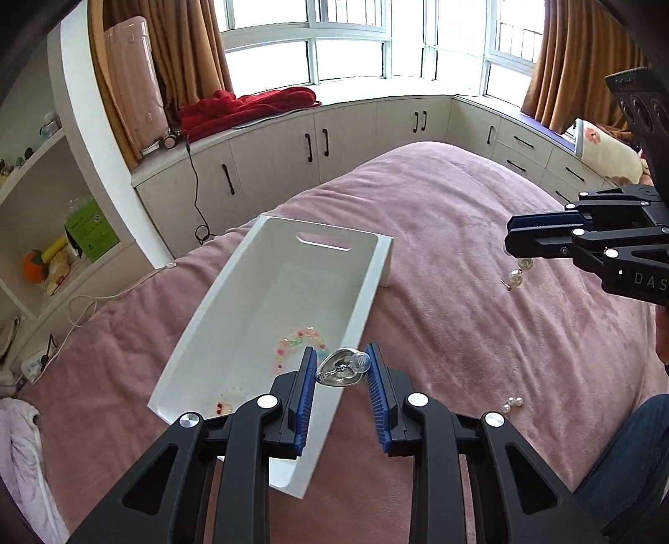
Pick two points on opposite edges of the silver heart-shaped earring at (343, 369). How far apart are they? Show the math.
True size ≈ 1.9 cm
Opposite edges: (343, 348), (343, 387)
Apparent size = 387 - 348 = 39 px
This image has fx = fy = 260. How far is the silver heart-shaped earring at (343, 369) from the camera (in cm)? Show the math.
Depth = focal length × true size / apparent size = 260 × 1.9 / 39 = 12.7 cm
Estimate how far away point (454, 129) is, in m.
1.314
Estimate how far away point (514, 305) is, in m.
0.334
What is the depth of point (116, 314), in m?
0.363
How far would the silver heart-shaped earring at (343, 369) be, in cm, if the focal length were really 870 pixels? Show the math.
Depth = focal length × true size / apparent size = 870 × 1.9 / 39 = 42.4 cm
